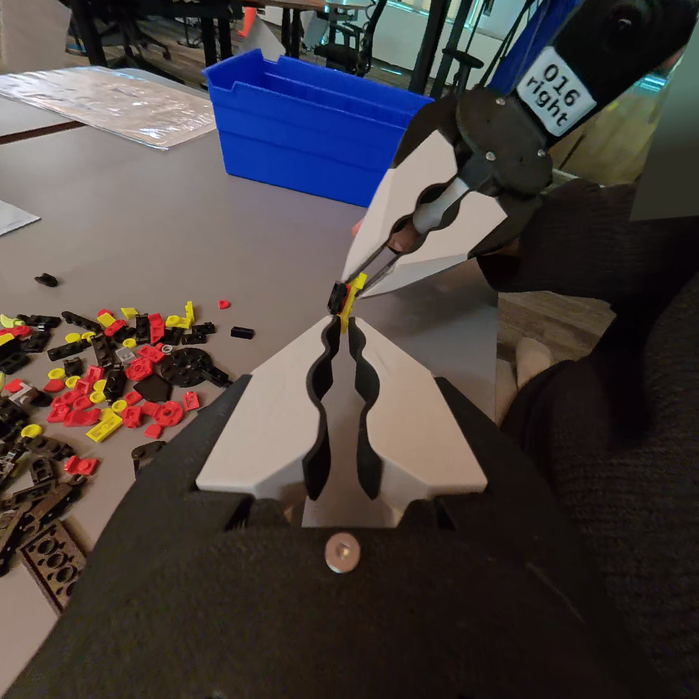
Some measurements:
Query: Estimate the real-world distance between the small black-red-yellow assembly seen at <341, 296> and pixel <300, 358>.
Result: 5.4cm
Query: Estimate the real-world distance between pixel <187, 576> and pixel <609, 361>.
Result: 29.4cm
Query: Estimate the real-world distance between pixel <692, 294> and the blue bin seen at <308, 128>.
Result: 37.2cm
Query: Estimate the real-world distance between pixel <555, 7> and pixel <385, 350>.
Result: 193.2cm
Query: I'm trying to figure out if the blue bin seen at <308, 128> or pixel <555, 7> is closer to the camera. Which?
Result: the blue bin seen at <308, 128>
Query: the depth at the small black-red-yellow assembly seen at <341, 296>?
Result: 14.6cm
